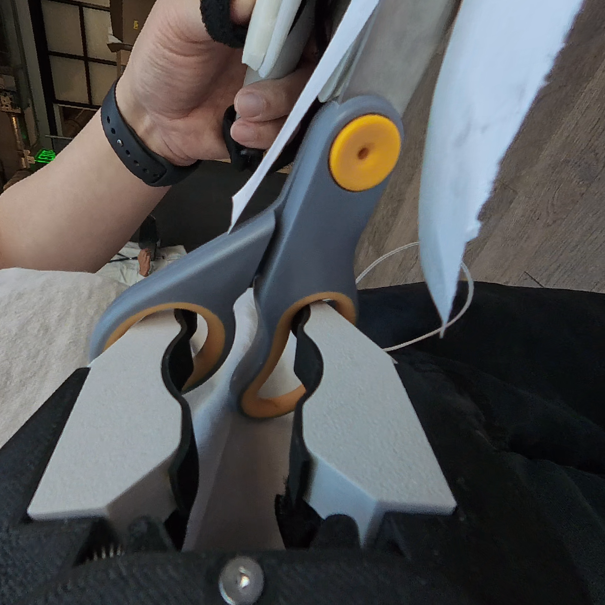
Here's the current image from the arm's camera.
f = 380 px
lens-to-pixel column 151, row 90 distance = 189 mm
sensor-to-pixel column 363, row 118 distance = 91 mm
camera depth of pixel column 115, row 172 = 244 mm
measured distance pixel column 70, row 71 to pixel column 73, row 105 = 347 mm
pixel column 73, row 105 farther than pixel column 122, row 521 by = 4114 mm
